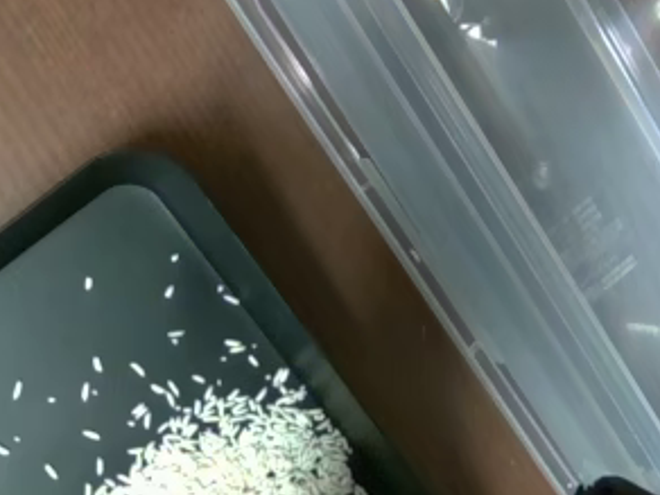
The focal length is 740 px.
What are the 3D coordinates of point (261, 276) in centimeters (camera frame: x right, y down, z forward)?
(-2.8, 1.2, 28.8)

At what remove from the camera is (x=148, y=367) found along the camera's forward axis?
28.1cm

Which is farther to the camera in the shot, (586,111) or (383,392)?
(586,111)

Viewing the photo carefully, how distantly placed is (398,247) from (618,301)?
0.355 feet

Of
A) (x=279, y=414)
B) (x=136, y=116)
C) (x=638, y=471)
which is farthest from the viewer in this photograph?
(x=279, y=414)

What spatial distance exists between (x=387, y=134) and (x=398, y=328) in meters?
0.083

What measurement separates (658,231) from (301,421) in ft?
0.607

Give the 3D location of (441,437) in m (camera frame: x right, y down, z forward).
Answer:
(0.047, 0.082, 0.322)

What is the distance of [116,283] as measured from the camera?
276 mm

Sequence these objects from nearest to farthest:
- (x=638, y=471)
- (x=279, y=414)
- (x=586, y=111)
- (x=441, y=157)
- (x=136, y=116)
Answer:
(x=441, y=157)
(x=638, y=471)
(x=136, y=116)
(x=279, y=414)
(x=586, y=111)

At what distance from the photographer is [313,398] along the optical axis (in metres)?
0.303

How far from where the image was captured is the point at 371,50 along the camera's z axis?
0.755 feet

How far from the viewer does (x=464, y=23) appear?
31.7 cm

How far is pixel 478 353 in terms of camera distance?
0.324 m

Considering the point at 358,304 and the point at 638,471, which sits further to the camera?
the point at 358,304

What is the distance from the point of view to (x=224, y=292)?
0.290 m

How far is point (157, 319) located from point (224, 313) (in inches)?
1.06

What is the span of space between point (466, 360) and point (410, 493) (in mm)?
62

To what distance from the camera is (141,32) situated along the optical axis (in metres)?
0.278

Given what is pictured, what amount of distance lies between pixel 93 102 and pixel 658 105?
0.820ft

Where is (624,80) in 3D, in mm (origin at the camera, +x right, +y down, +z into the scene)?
(130, -74, 344)

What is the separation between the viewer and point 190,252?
0.935 feet

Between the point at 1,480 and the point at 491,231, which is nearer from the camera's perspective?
the point at 491,231
